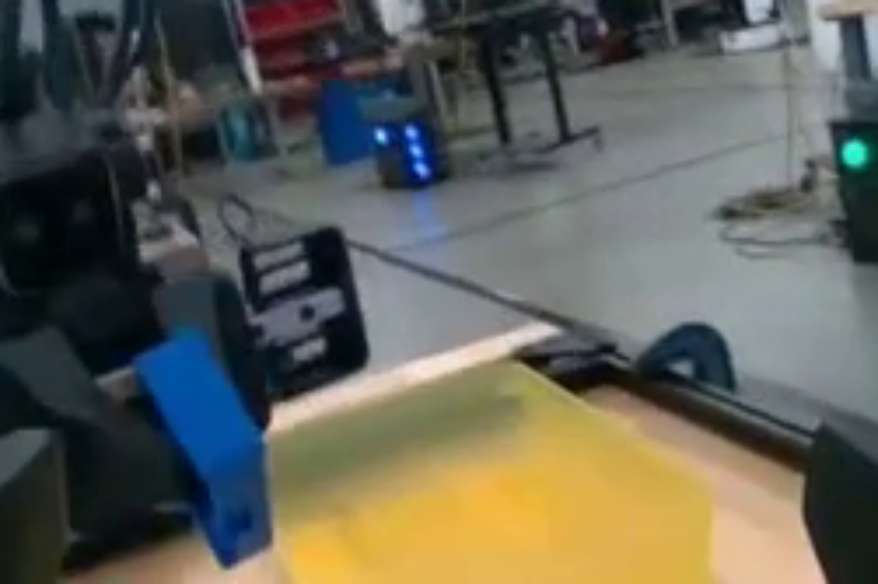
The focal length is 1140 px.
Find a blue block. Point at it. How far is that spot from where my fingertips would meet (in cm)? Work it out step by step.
Where the fingertips would meet: at (455, 477), depth ≈ 10.9 cm
Blue block: at (190, 389), depth ≈ 29.0 cm
Ahead = object depth − fingertip depth = 29.0 − 10.9 = 18.1 cm
Right of the fingertips ≈ -5.0 cm
Down from the fingertips ≈ 0.8 cm
Straight-line distance = √(ahead² + right² + down²) = √(18.1² + (-5.0)² + 0.8²) = 18.8 cm
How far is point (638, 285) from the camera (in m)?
3.927
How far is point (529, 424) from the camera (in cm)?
71.1
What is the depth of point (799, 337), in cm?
313.8
